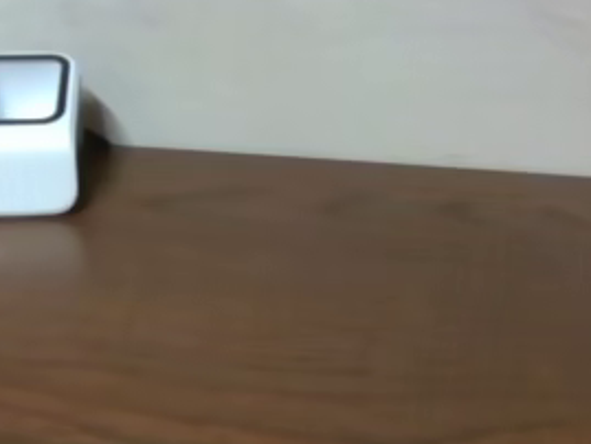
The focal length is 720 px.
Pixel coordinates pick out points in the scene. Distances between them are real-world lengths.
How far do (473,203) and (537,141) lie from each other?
0.093 meters

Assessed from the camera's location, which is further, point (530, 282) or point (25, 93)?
point (25, 93)

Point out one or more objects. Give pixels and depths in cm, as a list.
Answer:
- single scanner (18, 137): 46.7 cm

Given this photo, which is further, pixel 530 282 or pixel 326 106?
pixel 326 106

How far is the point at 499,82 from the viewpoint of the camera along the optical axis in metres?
0.577

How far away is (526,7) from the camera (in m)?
0.550

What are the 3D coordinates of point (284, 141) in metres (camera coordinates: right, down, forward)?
(-0.010, -0.067, 0.609)

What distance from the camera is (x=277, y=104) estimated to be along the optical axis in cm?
59.4

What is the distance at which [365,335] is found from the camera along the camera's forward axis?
1.307 ft

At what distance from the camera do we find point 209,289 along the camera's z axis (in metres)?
0.429

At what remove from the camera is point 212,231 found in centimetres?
49.0

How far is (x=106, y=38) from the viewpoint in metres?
0.574

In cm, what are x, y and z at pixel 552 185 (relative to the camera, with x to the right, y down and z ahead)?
(20.4, -2.8, 58.8)

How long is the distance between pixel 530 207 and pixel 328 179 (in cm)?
15.4

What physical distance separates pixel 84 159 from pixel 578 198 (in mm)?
395

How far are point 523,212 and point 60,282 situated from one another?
33.7 centimetres

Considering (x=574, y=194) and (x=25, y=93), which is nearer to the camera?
(x=25, y=93)

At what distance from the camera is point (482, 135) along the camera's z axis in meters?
0.598
